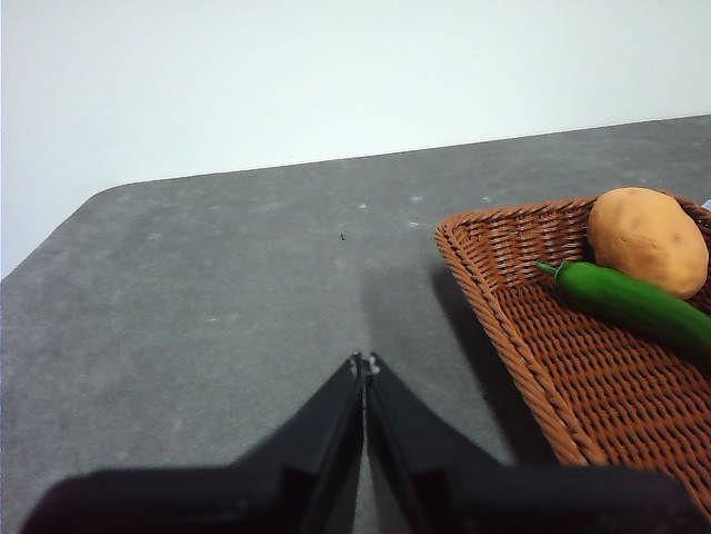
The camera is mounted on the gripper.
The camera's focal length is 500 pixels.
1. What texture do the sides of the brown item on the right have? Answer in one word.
Woven
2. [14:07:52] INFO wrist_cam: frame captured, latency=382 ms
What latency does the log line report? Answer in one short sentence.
The reported latency is 382 ms.
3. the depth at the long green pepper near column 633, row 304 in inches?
12.5 inches.
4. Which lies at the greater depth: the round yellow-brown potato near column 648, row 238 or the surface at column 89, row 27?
The surface at column 89, row 27.
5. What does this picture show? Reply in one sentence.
A brown wicker basket holding a green pepper and a rounded tan food item sits on a grey surface, with a dark gripper in the foreground.
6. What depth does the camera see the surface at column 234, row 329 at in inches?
15.6 inches.
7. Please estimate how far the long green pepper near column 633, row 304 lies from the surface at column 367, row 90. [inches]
20.9 inches.
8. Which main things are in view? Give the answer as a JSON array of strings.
["wicker basket", "green pepper", "rounded tan food item", "grey surface", "black gripper"]
